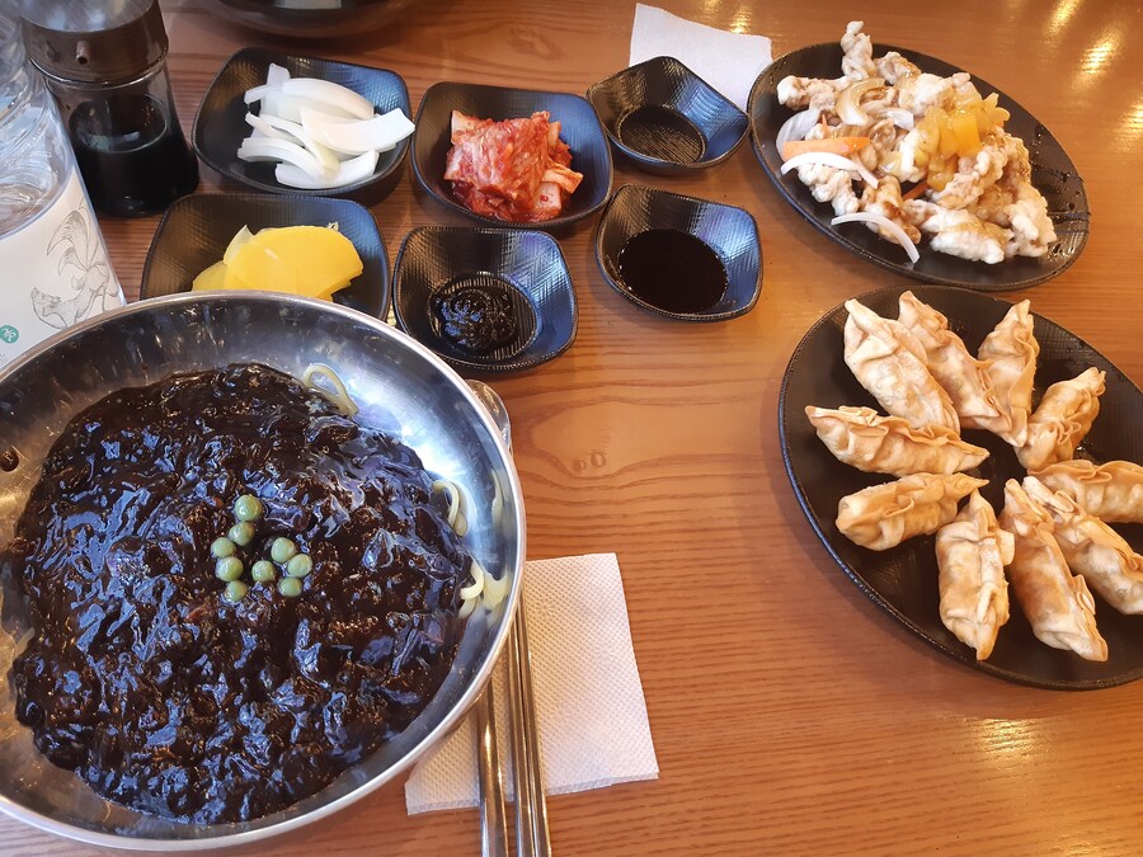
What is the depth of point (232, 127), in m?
0.476
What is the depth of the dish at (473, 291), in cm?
45.5
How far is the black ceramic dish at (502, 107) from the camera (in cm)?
50.9
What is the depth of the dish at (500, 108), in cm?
50.9
